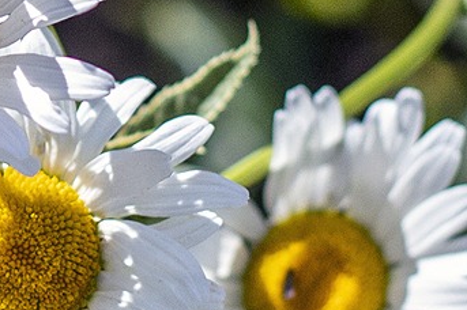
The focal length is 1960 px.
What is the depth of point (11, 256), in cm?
21.1
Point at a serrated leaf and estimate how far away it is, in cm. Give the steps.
Location: (196, 91)
Edges: (109, 147), (260, 48)
Size in the image = sqrt((260 - 109)**2 + (147 - 48)**2) = 181 px
Actual size ~ 2.1 cm
Depth = focal length * actual size / size in the image = 1960 * 2.1 / 181 = 22.7 cm
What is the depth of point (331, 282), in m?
0.24
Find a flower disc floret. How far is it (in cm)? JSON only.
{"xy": [18, 254], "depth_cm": 21.0}
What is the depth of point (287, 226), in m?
0.24
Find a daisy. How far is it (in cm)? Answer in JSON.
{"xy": [19, 279], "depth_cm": 21.0}
